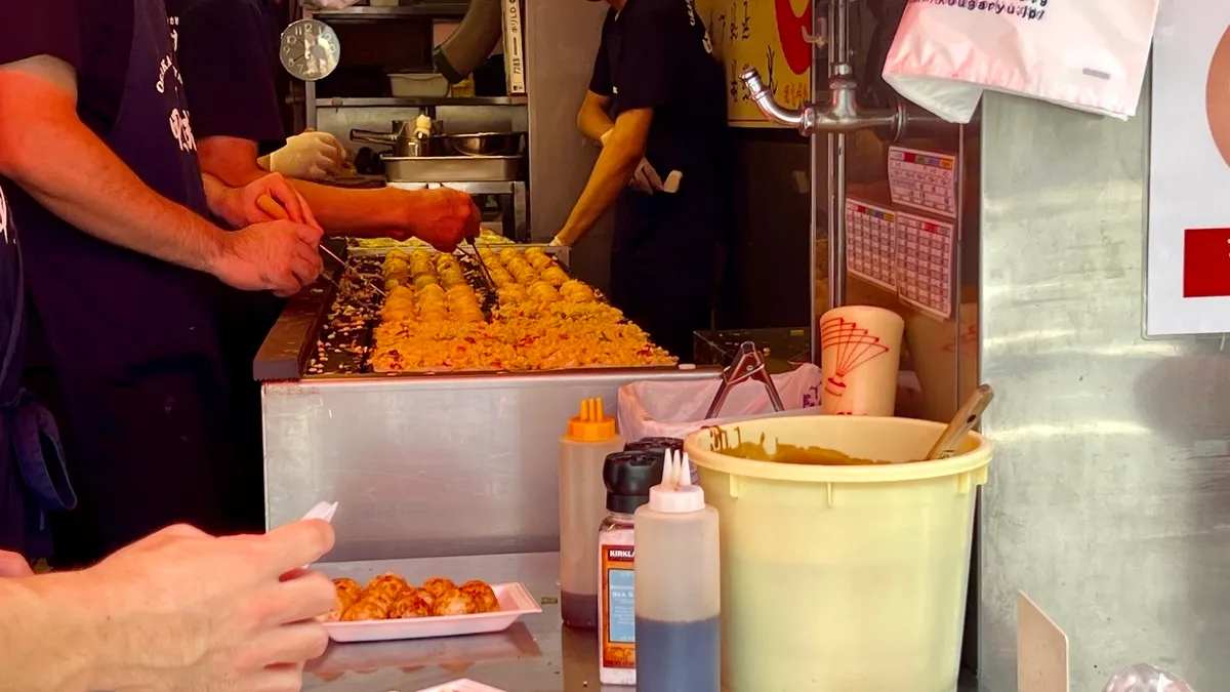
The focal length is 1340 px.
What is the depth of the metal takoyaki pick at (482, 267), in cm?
359.4
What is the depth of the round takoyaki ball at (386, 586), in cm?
145.1
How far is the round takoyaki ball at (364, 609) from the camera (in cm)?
139.7
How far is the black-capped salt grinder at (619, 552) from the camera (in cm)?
125.9
